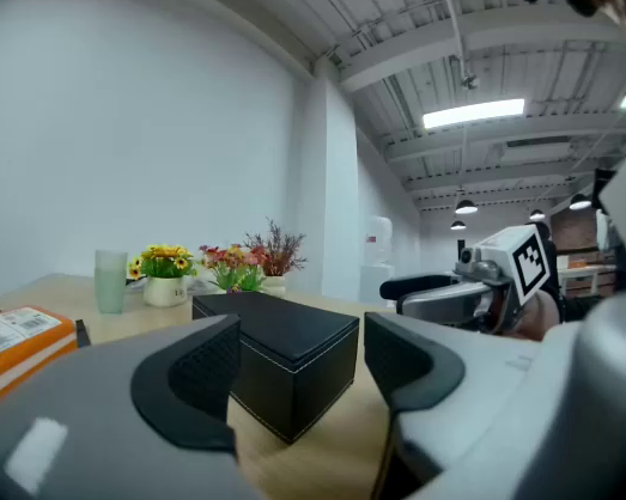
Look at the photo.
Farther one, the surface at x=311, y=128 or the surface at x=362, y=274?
the surface at x=362, y=274
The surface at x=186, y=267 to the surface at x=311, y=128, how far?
1.39 m
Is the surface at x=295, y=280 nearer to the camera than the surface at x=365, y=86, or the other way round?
the surface at x=295, y=280
